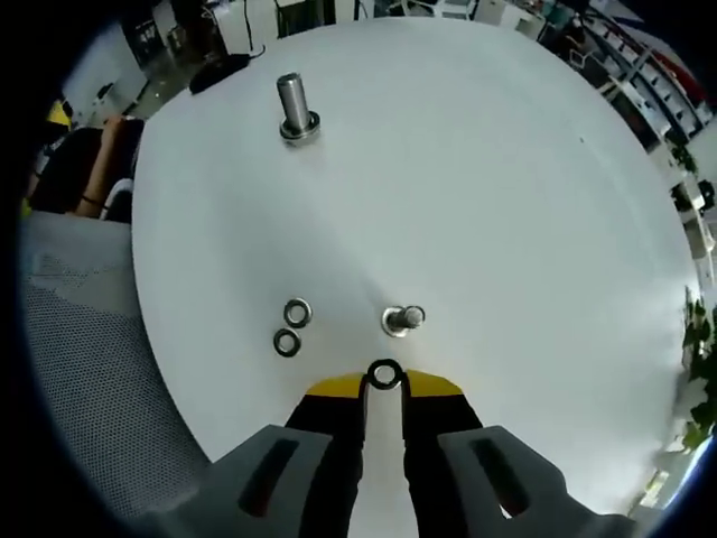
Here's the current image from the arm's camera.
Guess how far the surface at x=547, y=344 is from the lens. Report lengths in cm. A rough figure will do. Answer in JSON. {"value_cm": 14}
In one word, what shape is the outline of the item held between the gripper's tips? Round
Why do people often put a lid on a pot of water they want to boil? A lid traps heat, so the water boils sooner.
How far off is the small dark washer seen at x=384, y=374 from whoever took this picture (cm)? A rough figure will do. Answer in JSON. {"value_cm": 12}
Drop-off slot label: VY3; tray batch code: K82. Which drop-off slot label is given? The drop-off slot label is VY3.
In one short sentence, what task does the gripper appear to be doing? It seems to be picking up a metal ring, perhaps to place it over an upright post.
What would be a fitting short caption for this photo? Gripper sorting metal hardware
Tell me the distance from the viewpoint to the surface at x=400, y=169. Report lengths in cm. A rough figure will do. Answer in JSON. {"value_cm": 17}
